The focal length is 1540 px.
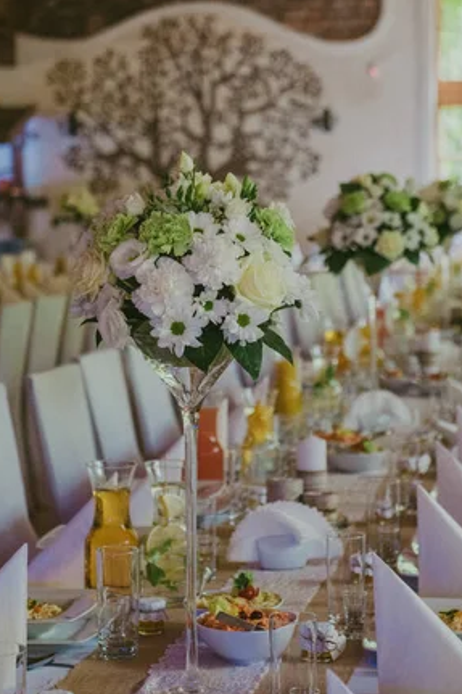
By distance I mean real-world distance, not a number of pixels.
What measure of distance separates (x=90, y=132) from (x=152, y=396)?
915 centimetres

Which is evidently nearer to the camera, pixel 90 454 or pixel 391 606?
pixel 391 606

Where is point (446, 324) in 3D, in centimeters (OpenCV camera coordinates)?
(106, -11, 754)

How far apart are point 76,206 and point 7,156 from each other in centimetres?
270

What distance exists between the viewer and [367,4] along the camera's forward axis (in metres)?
13.8

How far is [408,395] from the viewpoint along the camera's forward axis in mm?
5332

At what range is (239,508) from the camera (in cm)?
335

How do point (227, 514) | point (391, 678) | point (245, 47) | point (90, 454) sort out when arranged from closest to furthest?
point (391, 678) → point (227, 514) → point (90, 454) → point (245, 47)

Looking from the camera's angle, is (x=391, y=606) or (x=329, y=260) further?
(x=329, y=260)

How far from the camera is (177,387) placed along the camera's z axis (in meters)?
2.31

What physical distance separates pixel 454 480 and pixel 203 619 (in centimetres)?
90

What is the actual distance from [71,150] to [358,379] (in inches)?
353

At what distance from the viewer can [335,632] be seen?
2280 mm

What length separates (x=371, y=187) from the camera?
5081 mm

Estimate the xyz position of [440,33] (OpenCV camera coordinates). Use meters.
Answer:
(2.07, -3.11, 15.15)

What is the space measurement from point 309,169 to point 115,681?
12.0 m

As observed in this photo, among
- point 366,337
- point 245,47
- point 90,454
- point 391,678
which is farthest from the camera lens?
point 245,47

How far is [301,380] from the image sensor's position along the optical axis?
5.38 metres

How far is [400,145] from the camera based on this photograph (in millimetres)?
14080

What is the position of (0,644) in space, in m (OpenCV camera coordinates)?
(-0.28, 0.36, 1.85)

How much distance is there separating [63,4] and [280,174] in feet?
8.32

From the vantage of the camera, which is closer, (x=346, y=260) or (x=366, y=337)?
(x=346, y=260)

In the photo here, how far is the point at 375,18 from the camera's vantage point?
13.8 metres
